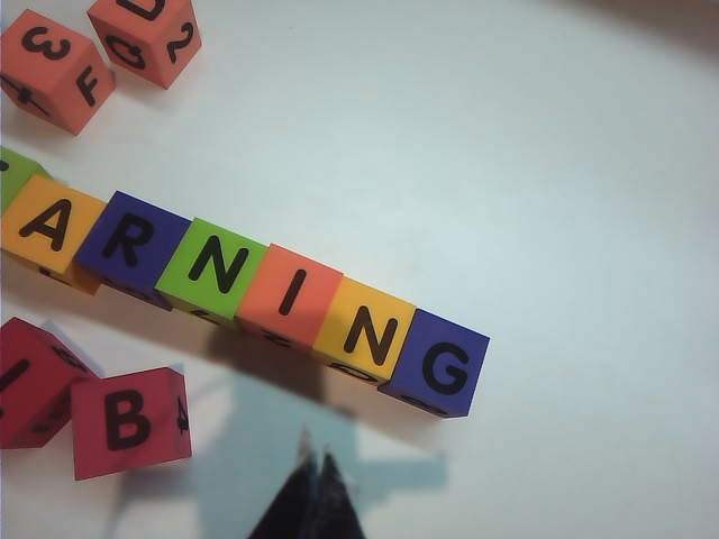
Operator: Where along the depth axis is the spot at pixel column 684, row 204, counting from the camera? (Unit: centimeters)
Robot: 43.0
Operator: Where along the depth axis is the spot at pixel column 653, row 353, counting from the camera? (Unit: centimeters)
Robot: 38.6
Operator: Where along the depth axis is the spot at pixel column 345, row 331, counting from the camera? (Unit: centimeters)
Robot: 30.7
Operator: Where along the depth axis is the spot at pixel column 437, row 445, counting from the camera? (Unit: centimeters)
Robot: 34.4
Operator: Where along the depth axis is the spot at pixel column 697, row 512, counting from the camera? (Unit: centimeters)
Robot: 35.5
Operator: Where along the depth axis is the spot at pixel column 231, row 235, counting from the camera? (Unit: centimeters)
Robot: 31.5
